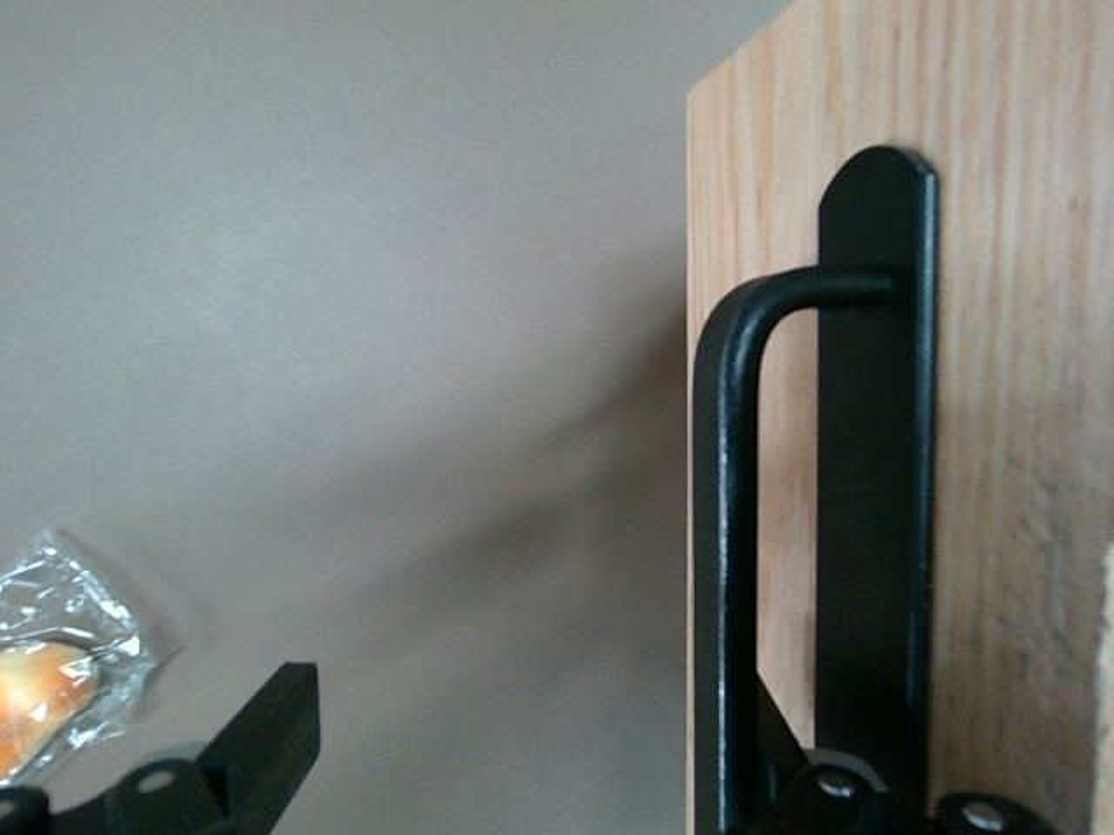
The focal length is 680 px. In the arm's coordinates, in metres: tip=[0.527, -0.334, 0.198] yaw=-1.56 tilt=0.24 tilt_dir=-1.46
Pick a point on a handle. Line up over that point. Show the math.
Handle: at (723, 573)
Going straight down, the gripper lands at: (448, 478)
Error right in the image: about 0.025 m
Error up in the image: about 0.036 m (as if seen from straight overhead; perspective puts the point's pixel below the landing spot)
Image right, in the arm's axes = (cos(yaw), sin(yaw)) = (cos(-1.56), sin(-1.56)) = (0.011, -1.000)
Image up, in the arm's axes = (-sin(yaw), cos(yaw)) = (1.000, 0.011)
Move = error right * image right + error up * image up = 0.025 * (0.011, -1.000) + 0.036 * (1.000, 0.011) = (0.036, -0.025) m
Target = tip + move = (0.527, -0.334) + (0.036, -0.025) = (0.563, -0.359) m
Distance to move = sqrt(0.036^2 + (-0.025)^2) = 0.044 m
Lined up before moving (within 0.02 m)? 0.044 >= 0.02, so no
